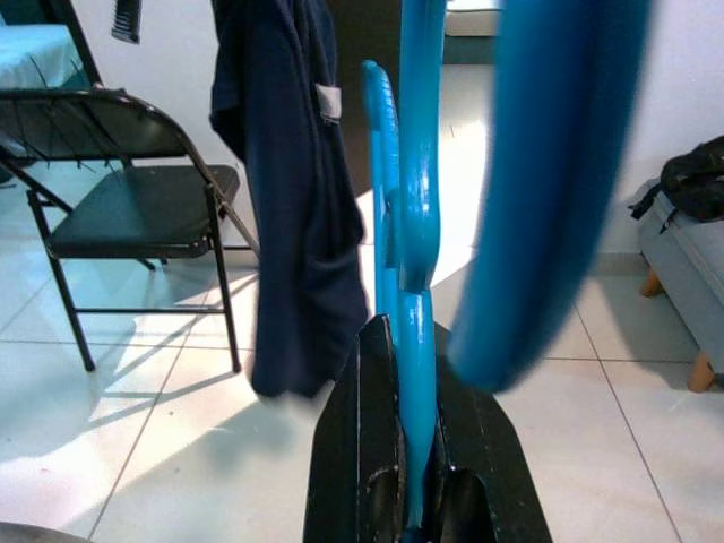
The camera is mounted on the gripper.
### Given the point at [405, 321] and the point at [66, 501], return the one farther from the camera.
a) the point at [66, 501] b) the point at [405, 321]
a

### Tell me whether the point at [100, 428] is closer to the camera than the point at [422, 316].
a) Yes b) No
b

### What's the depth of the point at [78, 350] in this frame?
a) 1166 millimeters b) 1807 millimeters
a

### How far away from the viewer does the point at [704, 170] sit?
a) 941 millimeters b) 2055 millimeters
a

